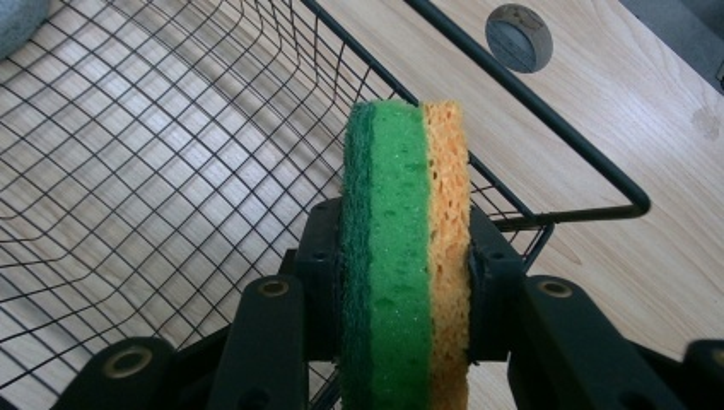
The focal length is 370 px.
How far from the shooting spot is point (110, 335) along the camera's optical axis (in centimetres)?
16.5

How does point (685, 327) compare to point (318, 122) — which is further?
point (685, 327)

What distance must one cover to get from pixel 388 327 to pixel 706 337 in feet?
0.925

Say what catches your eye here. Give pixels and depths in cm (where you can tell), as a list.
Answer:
- sponge (405, 248): 7.1 cm
- wire basket (173, 171)

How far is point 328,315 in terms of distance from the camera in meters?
0.075

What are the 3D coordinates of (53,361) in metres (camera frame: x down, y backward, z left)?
(0.068, -0.159, 0.133)

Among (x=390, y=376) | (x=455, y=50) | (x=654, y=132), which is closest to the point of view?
(x=390, y=376)

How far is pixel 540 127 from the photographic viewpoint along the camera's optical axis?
234 mm

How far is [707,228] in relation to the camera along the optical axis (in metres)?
0.250

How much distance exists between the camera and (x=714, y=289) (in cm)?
24.2

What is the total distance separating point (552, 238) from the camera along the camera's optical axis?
222 millimetres

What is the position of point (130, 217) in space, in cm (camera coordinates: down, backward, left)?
(0.6, -17.4, 10.9)

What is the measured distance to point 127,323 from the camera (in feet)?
0.548

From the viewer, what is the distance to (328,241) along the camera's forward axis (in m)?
0.080

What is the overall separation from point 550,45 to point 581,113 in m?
0.051

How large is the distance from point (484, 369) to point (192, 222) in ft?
0.554

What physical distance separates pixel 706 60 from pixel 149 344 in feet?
5.257

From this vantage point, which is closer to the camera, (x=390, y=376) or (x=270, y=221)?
(x=390, y=376)
